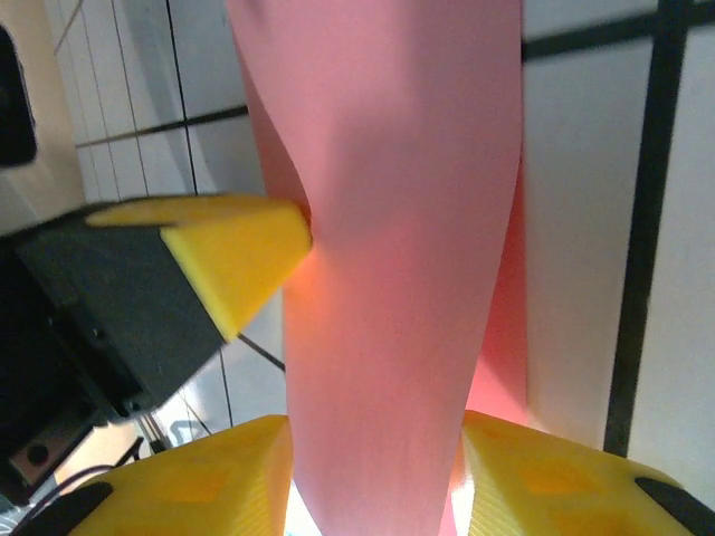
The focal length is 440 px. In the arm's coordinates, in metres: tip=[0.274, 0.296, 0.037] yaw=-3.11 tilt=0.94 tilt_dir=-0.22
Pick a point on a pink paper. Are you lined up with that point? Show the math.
Pink paper: at (385, 103)
Going straight down, the gripper lands at: (442, 398)
Gap right in the picture ≈ -0.018 m
Gap up in the picture ≈ 0.069 m
Picture right, in the arm's axes = (cos(yaw), sin(yaw)) = (cos(-3.11), sin(-3.11)) = (-1.000, -0.032)
Picture up, in the arm's axes = (-sin(yaw), cos(yaw)) = (0.032, -1.000)
Move = gap right × picture right + gap up × picture up = -0.018 × (-1.000, -0.032) + 0.069 × (0.032, -1.000) = (0.020, -0.068) m
Target = tip + move = (0.274, 0.296) + (0.020, -0.068) = (0.294, 0.228) m
Distance to move = √(0.020² + (-0.068)²) = 0.071 m
Lined up (within 0.02 m)? 0.071 ≥ 0.02, so no
